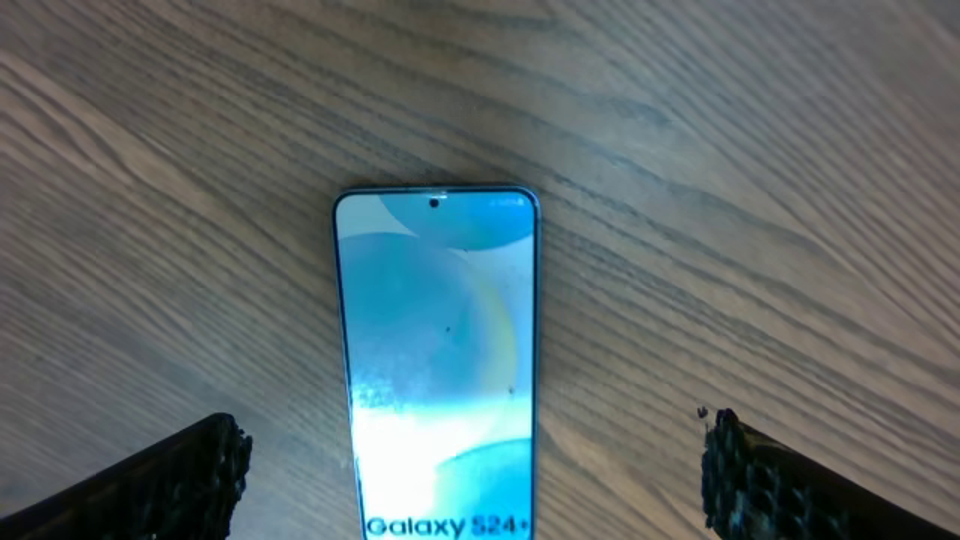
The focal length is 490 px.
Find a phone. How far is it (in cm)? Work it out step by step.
Pixel: (438, 245)
Endpoints: (345, 363), (536, 363)
Size in pixels = 536 − 345 = 191 px
True size ≈ 7.4 cm
Depth = focal length × true size ÷ size in pixels = 490 × 7.4 ÷ 191 = 19.0 cm
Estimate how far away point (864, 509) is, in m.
0.061
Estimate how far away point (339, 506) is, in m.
0.216
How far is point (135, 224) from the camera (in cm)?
18.5
